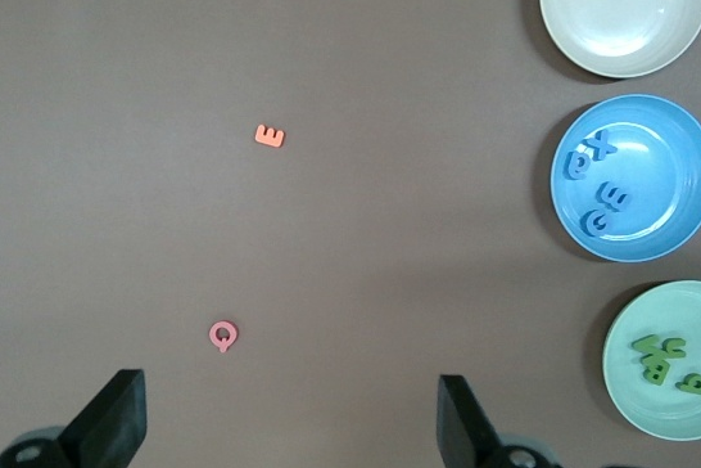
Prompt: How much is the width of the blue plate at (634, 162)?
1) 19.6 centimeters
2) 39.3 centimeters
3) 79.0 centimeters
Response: 1) 19.6 centimeters

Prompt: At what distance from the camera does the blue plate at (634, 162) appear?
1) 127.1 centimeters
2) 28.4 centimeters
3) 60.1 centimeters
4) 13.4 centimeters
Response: 3) 60.1 centimeters

